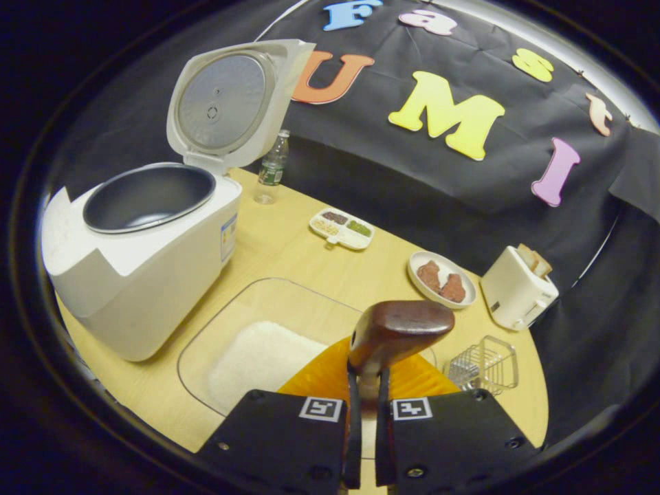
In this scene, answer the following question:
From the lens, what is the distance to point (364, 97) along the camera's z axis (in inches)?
23.06

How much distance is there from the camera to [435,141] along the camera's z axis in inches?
23.75

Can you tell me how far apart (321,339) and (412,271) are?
28.7cm

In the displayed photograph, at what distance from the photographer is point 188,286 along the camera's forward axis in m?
0.22

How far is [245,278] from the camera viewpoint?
35.0 cm

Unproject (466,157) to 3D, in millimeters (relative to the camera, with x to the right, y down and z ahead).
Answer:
(448, -357, 592)

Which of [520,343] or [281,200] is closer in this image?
[520,343]

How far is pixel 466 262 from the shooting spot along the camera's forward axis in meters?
0.75

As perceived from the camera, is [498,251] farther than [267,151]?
Yes

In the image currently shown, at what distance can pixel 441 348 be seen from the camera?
0.32m

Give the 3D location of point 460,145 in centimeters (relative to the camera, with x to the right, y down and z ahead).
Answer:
(42.3, -40.1, 58.2)

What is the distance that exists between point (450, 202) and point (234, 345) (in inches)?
30.25

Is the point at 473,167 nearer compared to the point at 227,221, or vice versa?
the point at 227,221

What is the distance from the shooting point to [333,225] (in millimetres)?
572

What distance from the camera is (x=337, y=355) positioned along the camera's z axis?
113 mm

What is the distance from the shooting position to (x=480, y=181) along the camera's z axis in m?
0.61

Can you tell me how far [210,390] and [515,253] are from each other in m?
0.72

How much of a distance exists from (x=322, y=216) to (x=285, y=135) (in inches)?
10.32

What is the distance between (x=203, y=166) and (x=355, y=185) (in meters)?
0.56

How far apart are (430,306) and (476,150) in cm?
79.0

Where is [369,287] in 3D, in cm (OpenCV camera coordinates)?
(7.6, 8.8, 42.4)

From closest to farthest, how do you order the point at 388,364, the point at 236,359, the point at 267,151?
the point at 388,364
the point at 236,359
the point at 267,151

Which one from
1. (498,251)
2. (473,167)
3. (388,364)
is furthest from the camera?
(498,251)
